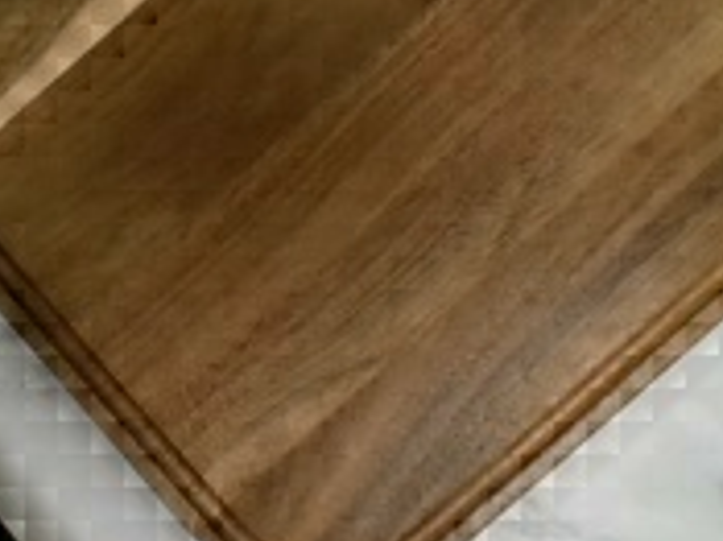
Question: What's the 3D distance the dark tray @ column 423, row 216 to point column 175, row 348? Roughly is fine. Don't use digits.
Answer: one hundred millimetres

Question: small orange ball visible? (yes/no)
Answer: no

